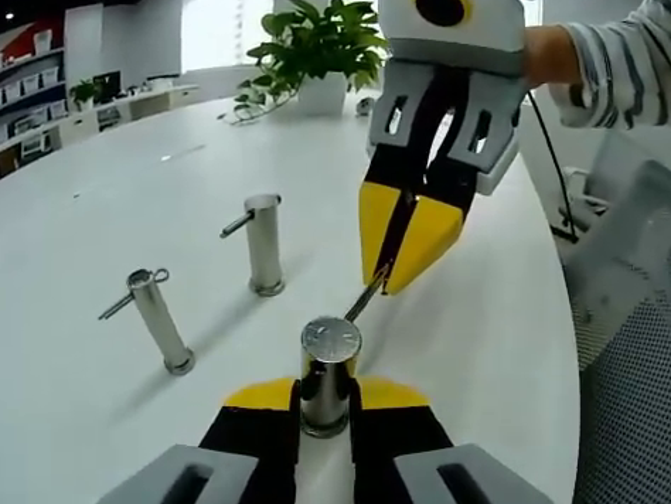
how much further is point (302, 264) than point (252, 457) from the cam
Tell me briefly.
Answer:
172 millimetres, approximately.
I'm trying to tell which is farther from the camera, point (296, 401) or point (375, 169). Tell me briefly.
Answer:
Point (375, 169).
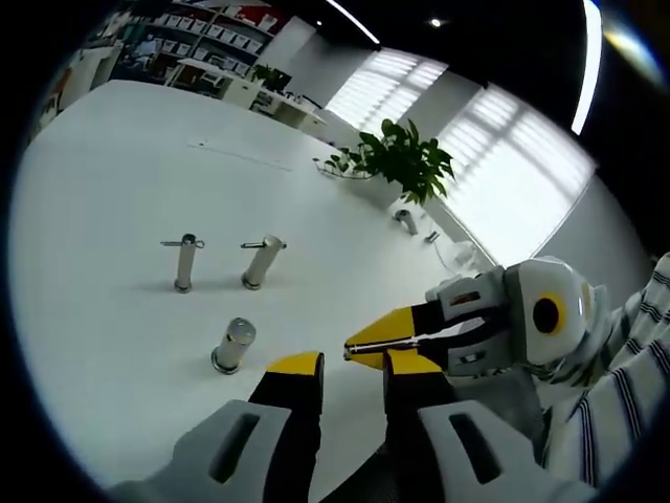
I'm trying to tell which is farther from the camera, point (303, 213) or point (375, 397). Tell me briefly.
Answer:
Point (303, 213).
